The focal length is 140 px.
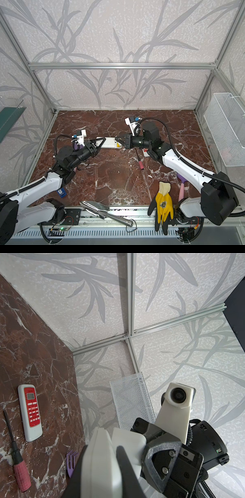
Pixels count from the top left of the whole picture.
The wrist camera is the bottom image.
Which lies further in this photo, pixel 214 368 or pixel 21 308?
pixel 214 368

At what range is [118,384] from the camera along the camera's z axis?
0.76 m

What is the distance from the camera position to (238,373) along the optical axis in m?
0.80

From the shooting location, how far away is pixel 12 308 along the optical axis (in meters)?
0.36

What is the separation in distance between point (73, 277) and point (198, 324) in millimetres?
752

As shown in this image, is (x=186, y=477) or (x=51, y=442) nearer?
(x=186, y=477)

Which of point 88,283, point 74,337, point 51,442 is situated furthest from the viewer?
point 74,337

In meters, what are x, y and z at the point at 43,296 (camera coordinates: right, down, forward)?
(-0.301, -0.283, 0.489)

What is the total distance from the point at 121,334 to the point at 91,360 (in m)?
0.25

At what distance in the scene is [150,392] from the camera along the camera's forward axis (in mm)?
802

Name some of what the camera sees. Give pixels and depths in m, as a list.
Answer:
- screwdriver (20,469): 0.260 m

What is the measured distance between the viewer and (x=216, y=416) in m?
0.76

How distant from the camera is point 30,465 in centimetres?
30.6

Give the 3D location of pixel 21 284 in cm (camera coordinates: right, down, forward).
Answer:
(-34.1, -28.9, 42.4)

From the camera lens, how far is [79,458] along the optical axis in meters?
0.08

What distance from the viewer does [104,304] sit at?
2.042ft

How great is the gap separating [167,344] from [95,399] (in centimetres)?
53.5

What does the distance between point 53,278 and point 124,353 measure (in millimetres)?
526
